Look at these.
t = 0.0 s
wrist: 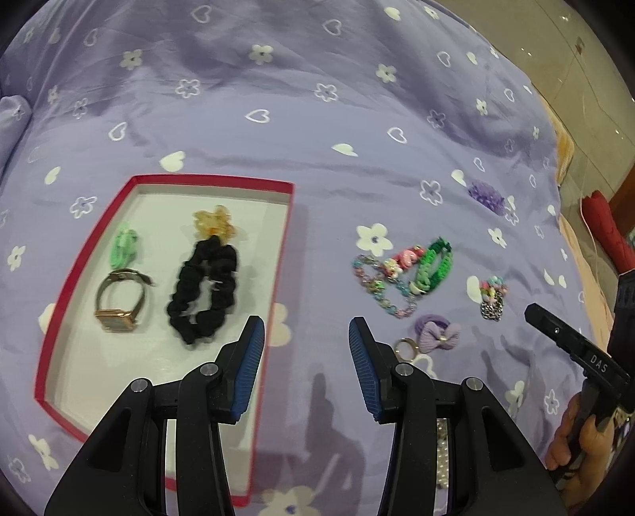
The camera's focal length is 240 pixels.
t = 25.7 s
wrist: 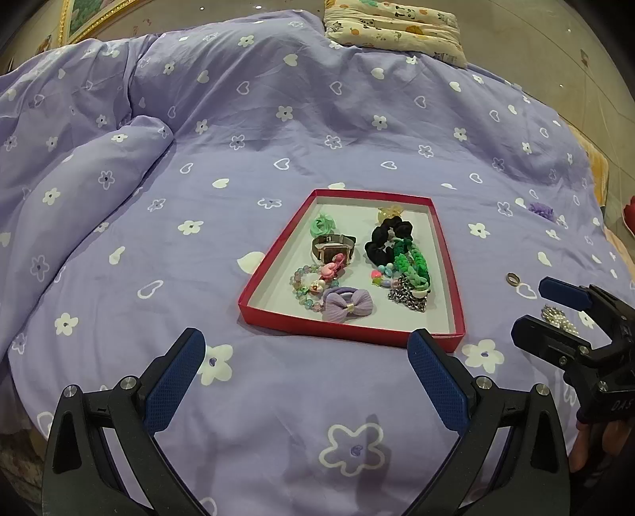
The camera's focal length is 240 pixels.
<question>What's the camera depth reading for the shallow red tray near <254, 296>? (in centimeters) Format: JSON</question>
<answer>{"result_cm": 25.7}</answer>
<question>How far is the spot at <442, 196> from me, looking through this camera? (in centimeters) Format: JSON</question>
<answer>{"result_cm": 42.4}</answer>
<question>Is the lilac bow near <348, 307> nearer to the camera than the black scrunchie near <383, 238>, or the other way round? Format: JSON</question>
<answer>{"result": "lilac bow"}</answer>
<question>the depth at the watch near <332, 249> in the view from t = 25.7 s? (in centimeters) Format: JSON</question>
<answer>{"result_cm": 29.4}</answer>
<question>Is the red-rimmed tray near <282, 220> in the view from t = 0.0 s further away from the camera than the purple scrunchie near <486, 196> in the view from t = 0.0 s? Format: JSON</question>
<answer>{"result": false}</answer>
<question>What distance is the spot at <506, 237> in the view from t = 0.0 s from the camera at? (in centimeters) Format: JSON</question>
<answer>{"result_cm": 31.7}</answer>
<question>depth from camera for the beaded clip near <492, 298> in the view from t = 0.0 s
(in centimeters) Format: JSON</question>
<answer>{"result_cm": 23.9}</answer>
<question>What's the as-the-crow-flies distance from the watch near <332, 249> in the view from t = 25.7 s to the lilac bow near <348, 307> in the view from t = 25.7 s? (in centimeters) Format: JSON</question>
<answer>{"result_cm": 8.7}</answer>
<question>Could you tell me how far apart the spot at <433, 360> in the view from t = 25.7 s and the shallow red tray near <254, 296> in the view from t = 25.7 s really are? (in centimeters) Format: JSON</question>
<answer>{"result_cm": 20.4}</answer>
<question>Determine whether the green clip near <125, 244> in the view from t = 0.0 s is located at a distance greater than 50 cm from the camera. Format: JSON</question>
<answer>{"result": false}</answer>
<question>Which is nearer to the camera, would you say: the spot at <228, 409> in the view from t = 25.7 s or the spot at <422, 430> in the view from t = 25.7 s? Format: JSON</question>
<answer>{"result": "spot at <422, 430> in the view from t = 25.7 s"}</answer>
